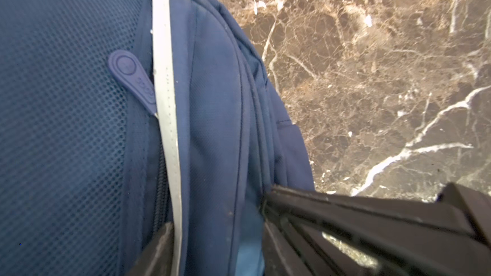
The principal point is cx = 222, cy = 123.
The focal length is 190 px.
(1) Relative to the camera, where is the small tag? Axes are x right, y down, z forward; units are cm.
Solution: (-4.2, -2.4, 8.7)
